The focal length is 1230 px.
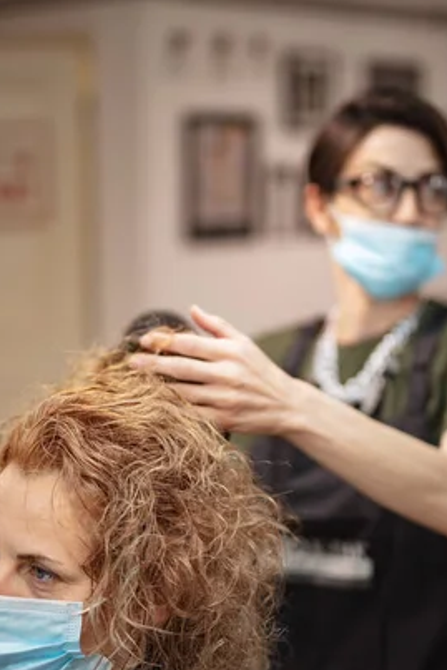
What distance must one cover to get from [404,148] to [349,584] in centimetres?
63

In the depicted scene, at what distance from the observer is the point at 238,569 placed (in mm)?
1214

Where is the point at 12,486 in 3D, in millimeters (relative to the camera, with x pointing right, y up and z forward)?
(-205, -147, 1189)

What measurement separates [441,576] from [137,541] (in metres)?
0.72

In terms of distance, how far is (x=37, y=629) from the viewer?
1.16 meters

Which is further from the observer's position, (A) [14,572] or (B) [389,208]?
(B) [389,208]

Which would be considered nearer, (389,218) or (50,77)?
(389,218)

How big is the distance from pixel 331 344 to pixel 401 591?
0.38 meters

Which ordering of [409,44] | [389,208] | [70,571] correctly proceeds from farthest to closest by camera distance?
[409,44]
[389,208]
[70,571]

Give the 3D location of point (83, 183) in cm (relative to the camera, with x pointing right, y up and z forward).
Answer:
(-52, 56, 460)

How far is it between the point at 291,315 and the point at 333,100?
2.95 ft

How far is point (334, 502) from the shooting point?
5.87 feet

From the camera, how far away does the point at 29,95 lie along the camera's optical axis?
4622 mm

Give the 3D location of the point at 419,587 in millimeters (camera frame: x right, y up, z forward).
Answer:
(280, -360, 1747)

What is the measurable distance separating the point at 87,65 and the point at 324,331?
2881mm

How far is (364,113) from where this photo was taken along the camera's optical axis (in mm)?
1831

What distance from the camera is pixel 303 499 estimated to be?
1805 millimetres

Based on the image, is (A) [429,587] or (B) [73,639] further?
(A) [429,587]

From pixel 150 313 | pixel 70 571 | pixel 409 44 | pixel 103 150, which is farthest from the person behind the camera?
pixel 409 44

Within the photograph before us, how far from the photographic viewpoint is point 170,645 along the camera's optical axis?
1193 millimetres

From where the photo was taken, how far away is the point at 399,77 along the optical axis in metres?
5.36

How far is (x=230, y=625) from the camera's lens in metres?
1.22

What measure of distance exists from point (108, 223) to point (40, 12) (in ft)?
2.87
